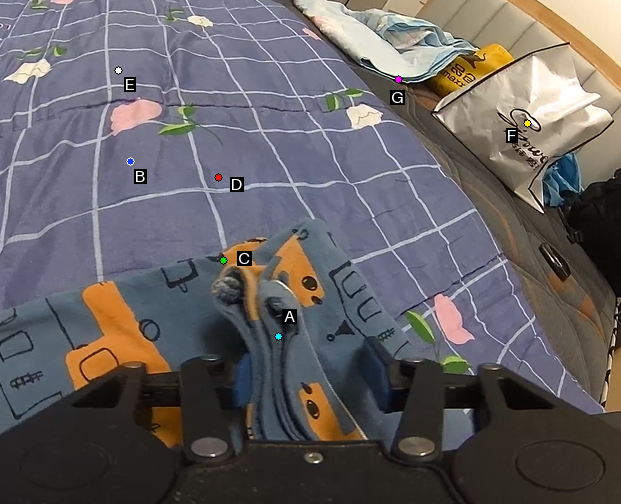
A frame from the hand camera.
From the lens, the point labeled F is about 569 mm away.
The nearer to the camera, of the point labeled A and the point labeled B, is the point labeled A.
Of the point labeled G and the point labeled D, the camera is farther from the point labeled G.
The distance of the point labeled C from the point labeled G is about 770 mm.
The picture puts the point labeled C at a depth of 172 mm.
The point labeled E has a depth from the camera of 243 mm.
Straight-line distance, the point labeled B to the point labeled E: 127 mm.
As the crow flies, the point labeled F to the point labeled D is 635 mm.
